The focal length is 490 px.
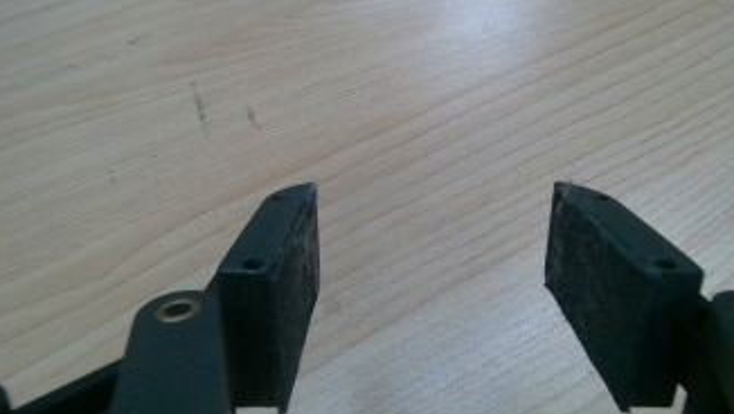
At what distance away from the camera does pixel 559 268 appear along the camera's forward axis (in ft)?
0.330

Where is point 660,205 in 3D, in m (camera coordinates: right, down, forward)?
(0.103, 0.000, 0.167)

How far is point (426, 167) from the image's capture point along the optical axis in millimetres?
191

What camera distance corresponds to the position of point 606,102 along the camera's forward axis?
19.8 cm

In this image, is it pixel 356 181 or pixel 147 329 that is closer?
pixel 147 329

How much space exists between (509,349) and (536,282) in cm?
2.5

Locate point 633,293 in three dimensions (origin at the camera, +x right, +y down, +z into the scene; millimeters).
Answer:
(40, 13, 72)

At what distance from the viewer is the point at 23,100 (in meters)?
0.248

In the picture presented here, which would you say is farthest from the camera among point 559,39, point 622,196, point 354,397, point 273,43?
point 273,43

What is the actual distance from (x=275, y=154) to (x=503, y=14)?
0.442ft

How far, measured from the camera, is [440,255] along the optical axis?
0.168 metres

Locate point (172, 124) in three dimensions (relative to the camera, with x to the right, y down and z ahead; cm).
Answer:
(-8.8, -3.7, 22.3)

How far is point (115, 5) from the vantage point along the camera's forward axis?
0.947ft

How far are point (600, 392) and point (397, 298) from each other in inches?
2.56

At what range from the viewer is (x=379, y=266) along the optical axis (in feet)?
0.552

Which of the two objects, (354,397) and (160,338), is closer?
(160,338)

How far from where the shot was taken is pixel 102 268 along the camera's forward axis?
18.2 cm

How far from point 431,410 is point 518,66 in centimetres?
15.3

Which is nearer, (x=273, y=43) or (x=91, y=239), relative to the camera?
(x=91, y=239)

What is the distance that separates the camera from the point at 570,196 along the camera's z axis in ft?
0.307

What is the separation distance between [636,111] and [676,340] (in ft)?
0.495

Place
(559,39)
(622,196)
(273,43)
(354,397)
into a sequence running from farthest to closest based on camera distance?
(273,43) → (559,39) → (622,196) → (354,397)
